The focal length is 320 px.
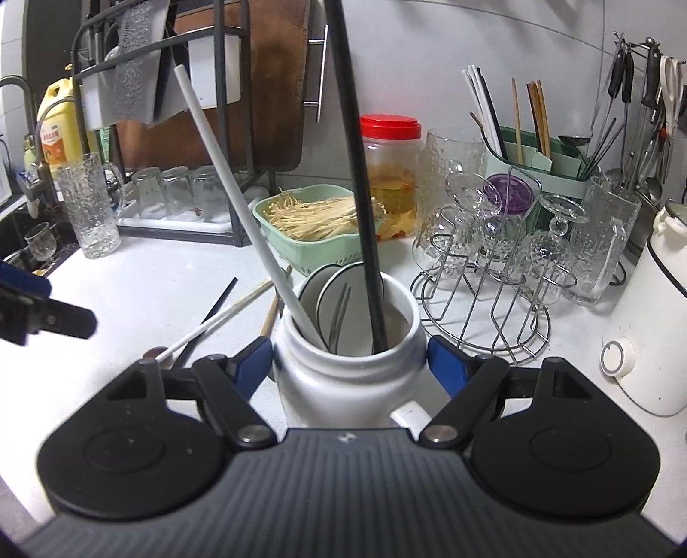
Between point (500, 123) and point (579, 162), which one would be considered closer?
point (579, 162)

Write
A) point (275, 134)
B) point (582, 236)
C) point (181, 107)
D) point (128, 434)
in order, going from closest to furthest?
point (128, 434), point (582, 236), point (181, 107), point (275, 134)

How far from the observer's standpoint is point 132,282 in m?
0.351

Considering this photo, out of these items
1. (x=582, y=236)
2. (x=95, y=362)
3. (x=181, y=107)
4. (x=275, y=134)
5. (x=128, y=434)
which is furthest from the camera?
(x=275, y=134)

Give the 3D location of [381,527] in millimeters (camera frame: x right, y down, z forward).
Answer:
(5, 38, 34)

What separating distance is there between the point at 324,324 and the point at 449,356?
0.185 feet

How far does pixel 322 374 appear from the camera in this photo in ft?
0.371

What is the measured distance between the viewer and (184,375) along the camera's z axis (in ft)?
0.255

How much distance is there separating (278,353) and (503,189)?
0.271 m

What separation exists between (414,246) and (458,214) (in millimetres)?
133

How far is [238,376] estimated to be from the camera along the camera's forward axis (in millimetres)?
93

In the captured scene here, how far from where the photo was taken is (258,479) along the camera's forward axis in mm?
42

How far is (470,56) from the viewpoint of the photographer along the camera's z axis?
371 mm

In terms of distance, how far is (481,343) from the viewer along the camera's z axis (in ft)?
0.960

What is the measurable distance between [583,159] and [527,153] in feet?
0.340

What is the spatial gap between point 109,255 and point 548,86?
0.737 m

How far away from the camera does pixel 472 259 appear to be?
32.4cm

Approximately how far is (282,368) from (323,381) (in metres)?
0.020

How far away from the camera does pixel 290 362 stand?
0.119 m

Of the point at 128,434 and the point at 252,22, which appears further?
the point at 252,22

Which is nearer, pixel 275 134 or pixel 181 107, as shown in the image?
pixel 181 107

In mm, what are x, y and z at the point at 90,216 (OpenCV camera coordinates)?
(-392, -74, 364)

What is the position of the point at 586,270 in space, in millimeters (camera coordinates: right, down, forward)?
(272, 7, 289)
